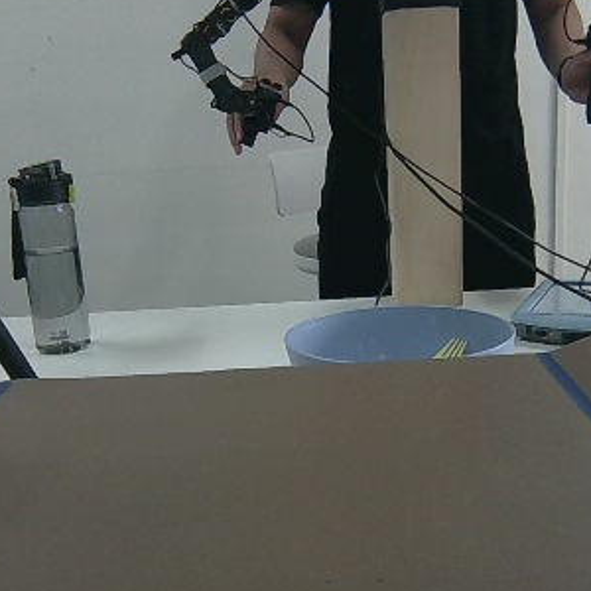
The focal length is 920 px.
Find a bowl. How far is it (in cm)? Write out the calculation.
Position in the image: (385, 333)
Edges: (286, 338), (512, 327)
Apparent size = √((512 - 286)² + (338 - 327)²) = 226 px
Physical size ≈ 19.7 cm
Distance from the camera = focal length · physical size / apparent size = 920 · 19.7 / 226 = 80.2 cm
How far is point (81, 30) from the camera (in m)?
2.338
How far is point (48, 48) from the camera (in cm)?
234.5
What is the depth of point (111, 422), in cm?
58.9
